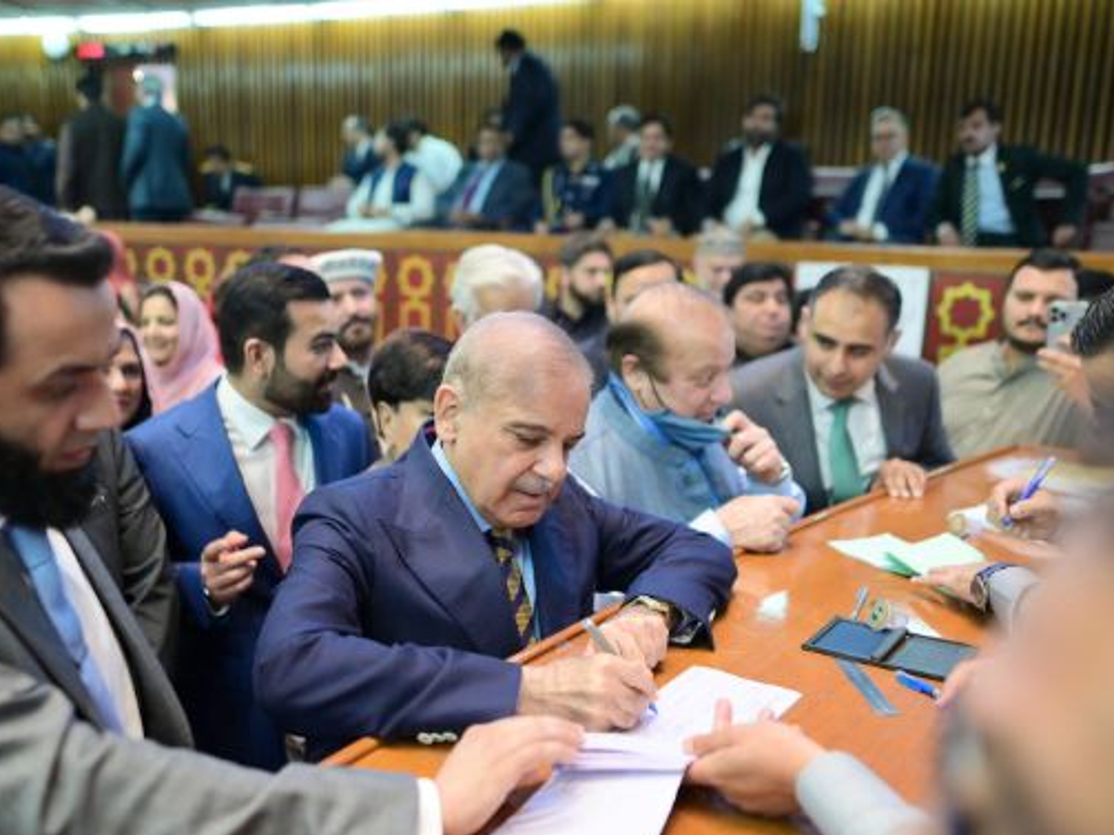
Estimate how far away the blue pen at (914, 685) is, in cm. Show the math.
Opposite edges: (894, 675), (939, 693)
Real size across the view: about 8.0 cm
Apparent size = sqrt((939 - 894)^2 + (693 - 675)^2) = 48 px
Focal length: about 1040 px
Depth = focal length * real size / apparent size = 1040 * 8.0 / 48 = 173.3 cm
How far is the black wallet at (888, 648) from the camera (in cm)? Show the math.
Opposite edges: (817, 631), (962, 662)
Real size across the view: about 27.1 cm
Apparent size = sqrt((962 - 817)^2 + (662 - 631)^2) = 148 px
Depth = focal length * real size / apparent size = 1040 * 27.1 / 148 = 190.4 cm
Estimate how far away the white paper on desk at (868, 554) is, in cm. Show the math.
Opposite edges: (828, 542), (909, 573)
Real size across the view: about 21.3 cm
Apparent size = sqrt((909 - 828)^2 + (573 - 542)^2) = 87 px
Depth = focal length * real size / apparent size = 1040 * 21.3 / 87 = 254.6 cm
